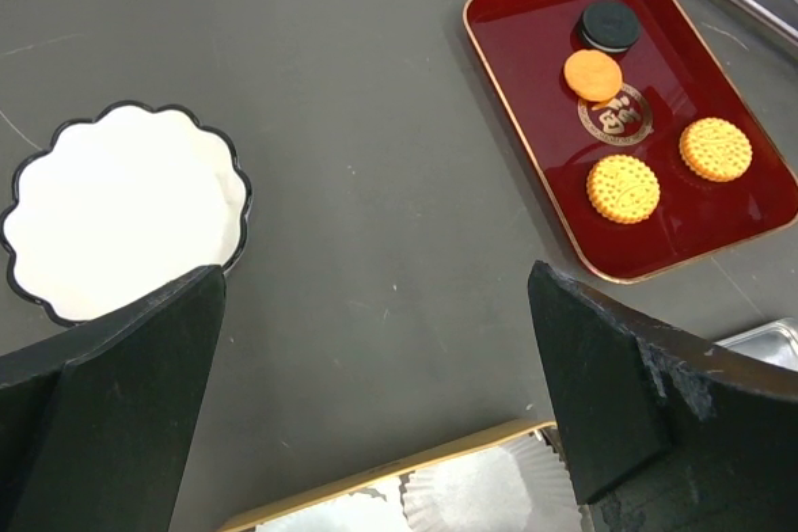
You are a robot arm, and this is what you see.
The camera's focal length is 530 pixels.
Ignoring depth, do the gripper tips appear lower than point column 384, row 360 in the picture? No
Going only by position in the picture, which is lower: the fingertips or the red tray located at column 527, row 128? The fingertips
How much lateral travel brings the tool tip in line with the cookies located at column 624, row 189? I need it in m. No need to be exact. 0.17 m right
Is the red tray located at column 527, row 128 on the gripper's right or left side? Right
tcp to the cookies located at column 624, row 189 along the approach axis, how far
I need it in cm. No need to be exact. ~16 cm
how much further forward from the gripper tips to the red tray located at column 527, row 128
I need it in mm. ~208 mm
